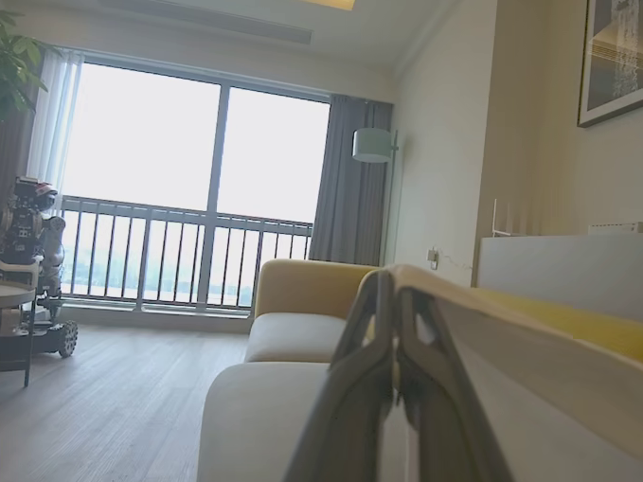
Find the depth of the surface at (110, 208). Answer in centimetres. Depth: 359.6 centimetres.
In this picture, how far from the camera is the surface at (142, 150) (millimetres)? It's 3606 millimetres away.
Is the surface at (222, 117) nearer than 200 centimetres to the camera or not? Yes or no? no
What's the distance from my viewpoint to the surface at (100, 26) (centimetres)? About 344.2 centimetres.
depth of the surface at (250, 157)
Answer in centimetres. It's roughly 372.8 centimetres from the lens.
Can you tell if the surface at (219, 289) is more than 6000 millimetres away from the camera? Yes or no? no
